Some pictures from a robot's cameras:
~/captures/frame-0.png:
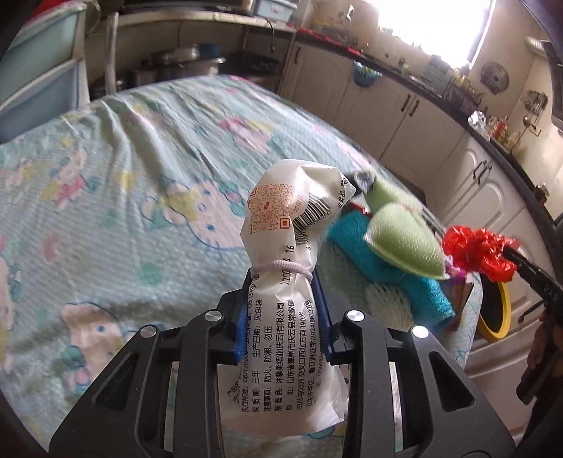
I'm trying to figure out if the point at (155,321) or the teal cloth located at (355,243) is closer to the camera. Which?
the point at (155,321)
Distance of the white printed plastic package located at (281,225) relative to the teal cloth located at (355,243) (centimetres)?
approx. 11.8 cm
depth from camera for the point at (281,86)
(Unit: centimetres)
approx. 132.0 cm
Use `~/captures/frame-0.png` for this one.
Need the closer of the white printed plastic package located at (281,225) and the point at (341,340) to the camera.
the point at (341,340)
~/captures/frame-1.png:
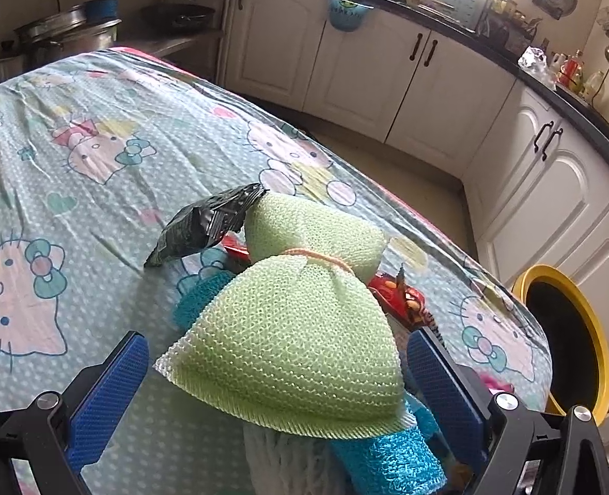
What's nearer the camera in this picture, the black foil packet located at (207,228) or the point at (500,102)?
the black foil packet located at (207,228)
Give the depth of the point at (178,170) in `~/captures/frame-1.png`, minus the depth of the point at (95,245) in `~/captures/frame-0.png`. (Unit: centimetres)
9.3 cm
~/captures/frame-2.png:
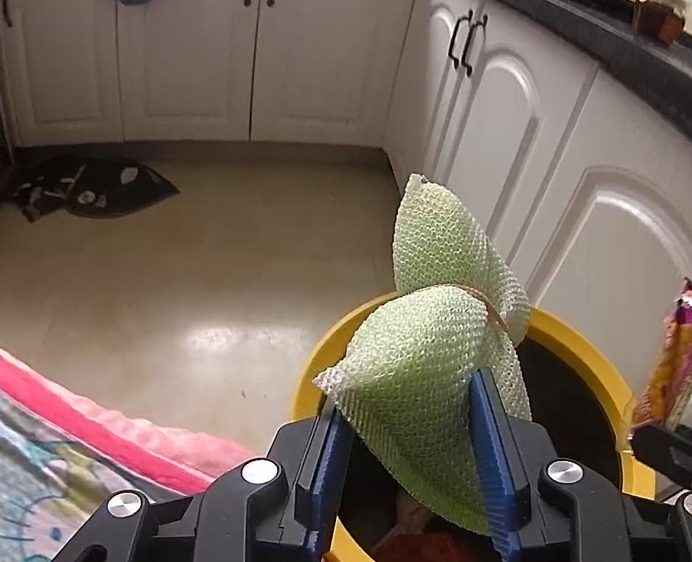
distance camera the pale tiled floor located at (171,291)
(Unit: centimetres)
approx. 101.6 cm
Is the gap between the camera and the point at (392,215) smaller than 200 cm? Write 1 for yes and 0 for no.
1
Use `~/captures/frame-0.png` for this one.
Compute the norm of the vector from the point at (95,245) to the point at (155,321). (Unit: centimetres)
approx. 9.6 cm
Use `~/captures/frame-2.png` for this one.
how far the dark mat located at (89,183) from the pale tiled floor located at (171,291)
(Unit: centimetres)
approx. 54.4 cm
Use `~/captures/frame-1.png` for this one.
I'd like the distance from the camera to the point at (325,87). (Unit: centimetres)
approx. 128.8 cm
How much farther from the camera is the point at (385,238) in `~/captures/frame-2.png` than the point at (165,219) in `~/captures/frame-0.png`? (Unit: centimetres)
105.4 cm
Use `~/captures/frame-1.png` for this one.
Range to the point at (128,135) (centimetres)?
approx. 25.3 cm
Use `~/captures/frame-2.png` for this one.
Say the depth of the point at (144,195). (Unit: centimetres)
approx. 124.5 cm
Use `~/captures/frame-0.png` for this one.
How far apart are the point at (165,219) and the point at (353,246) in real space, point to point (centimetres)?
approx. 18.1 cm
